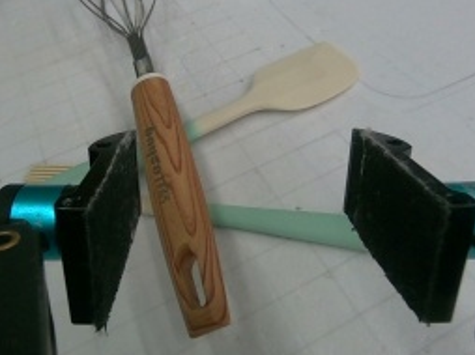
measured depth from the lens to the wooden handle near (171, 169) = 6.5 inches
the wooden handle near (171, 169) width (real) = 0.8 inches
